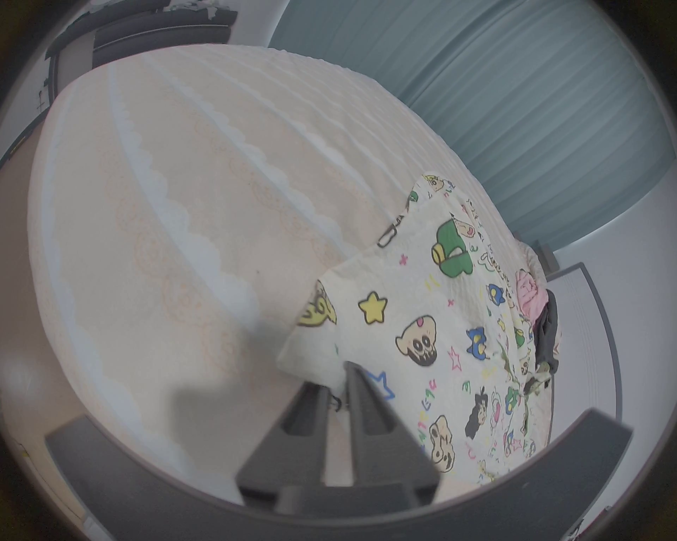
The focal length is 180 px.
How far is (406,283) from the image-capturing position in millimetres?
126

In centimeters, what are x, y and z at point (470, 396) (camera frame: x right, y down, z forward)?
(12.8, 12.2, 13.1)

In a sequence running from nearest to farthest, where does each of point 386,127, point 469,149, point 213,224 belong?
point 213,224 < point 386,127 < point 469,149

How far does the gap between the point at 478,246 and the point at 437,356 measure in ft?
0.780

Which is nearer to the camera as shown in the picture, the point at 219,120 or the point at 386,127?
the point at 219,120

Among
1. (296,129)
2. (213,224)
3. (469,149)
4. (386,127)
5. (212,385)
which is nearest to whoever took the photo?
(212,385)

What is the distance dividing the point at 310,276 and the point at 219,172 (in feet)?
0.310

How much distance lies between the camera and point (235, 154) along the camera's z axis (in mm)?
114

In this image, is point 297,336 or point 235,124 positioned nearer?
point 297,336

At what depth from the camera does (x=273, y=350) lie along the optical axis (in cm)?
7.8

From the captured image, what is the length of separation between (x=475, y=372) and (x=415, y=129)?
0.717 metres

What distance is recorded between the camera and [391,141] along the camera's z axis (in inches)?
11.63

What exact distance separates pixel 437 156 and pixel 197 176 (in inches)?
24.71

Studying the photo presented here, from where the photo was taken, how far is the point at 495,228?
1.804 feet

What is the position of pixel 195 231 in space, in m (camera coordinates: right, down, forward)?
(-0.075, -0.021, 0.081)

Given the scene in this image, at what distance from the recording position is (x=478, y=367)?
0.494 ft

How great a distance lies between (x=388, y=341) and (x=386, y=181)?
0.182 m

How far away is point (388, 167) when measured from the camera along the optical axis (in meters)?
0.230

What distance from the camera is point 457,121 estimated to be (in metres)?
0.920

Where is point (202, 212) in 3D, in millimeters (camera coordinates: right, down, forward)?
(-76, -32, 86)

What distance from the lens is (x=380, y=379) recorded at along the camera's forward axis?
9.8 cm

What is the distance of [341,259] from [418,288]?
6.2 cm

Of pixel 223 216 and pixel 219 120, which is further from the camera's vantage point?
pixel 219 120
